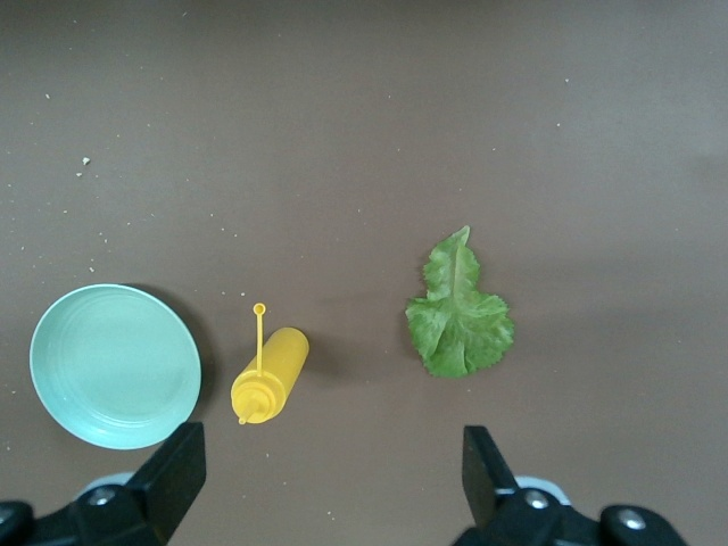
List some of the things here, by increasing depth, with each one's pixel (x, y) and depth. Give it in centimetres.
1. yellow squeeze bottle: [261, 391], 36.2 cm
2. green lettuce leaf: [457, 329], 49.8 cm
3. turquoise plate: [114, 365], 51.9 cm

